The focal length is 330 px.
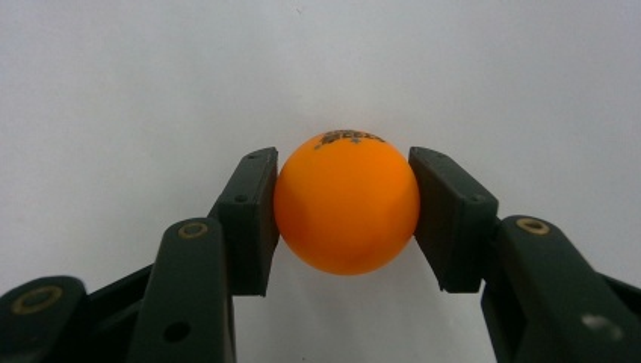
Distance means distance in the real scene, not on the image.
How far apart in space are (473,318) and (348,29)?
0.404ft

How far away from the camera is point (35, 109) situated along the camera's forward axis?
0.137m

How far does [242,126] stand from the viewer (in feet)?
0.432

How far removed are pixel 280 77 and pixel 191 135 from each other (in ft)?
0.141

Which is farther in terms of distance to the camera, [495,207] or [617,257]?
[617,257]

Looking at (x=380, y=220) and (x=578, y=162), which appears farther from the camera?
(x=578, y=162)

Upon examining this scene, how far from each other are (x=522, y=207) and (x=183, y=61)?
0.146 meters

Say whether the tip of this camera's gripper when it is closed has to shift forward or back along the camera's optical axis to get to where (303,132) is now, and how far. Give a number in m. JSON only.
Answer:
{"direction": "forward", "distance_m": 0.018}

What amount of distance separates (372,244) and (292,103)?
0.226 feet

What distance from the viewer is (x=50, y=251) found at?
0.136 metres

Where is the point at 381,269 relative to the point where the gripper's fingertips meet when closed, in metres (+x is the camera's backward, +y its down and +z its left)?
(-0.016, 0.028, -0.015)

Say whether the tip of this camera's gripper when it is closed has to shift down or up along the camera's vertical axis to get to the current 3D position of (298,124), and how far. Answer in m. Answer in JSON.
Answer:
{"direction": "up", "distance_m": 0.029}

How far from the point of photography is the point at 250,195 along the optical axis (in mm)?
79

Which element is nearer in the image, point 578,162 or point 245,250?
point 245,250

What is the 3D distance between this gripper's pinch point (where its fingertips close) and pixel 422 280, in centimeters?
4.7

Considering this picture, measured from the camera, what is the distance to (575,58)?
4.92 inches

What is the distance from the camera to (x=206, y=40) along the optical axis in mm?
133

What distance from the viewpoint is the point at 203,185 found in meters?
0.133

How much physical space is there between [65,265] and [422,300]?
0.146m

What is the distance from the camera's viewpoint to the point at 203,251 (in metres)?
0.066

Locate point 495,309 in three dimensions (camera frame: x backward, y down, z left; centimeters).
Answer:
(-7.1, 2.8, -3.8)

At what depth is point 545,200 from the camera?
0.125 metres

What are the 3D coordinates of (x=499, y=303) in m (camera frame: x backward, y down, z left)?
(-0.070, 0.026, -0.038)

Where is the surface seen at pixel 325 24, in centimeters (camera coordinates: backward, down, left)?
(-13.0, -6.2, -0.2)

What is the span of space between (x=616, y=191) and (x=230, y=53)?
0.158 metres
